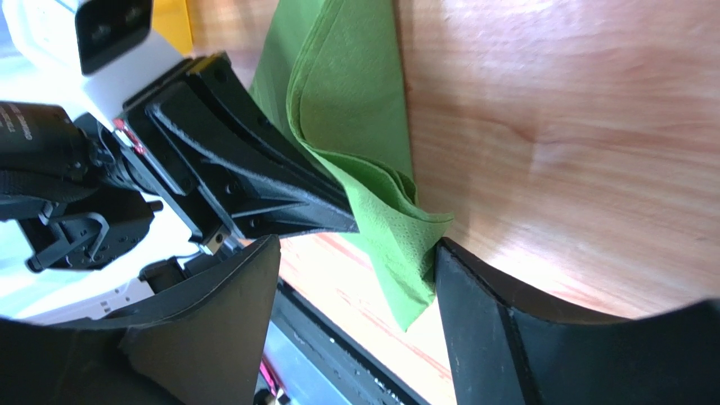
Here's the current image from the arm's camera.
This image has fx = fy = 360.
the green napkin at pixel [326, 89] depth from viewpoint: 15.5 centimeters
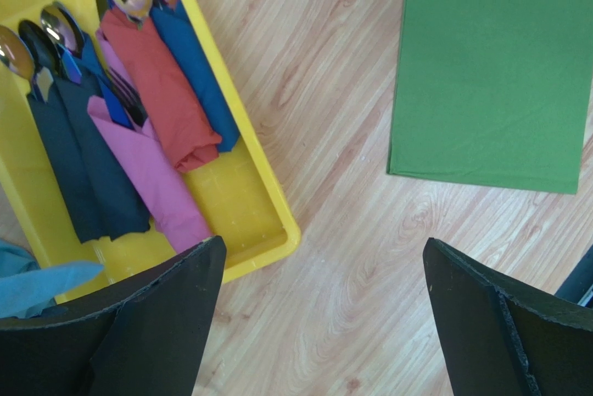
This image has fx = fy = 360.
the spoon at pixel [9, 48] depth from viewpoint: 37.6 centimeters
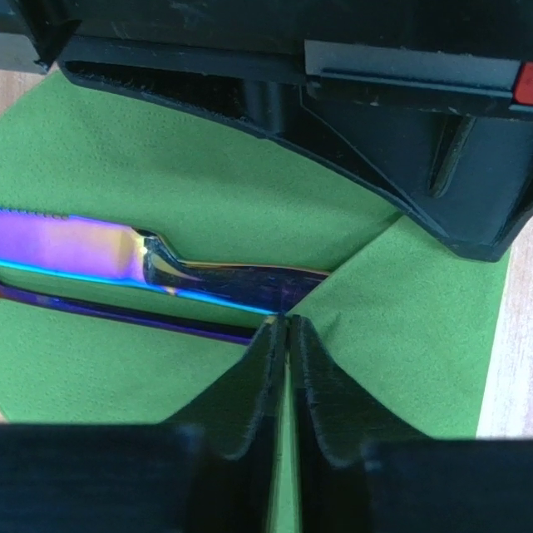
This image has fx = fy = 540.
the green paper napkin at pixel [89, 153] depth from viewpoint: 17.2 centimeters
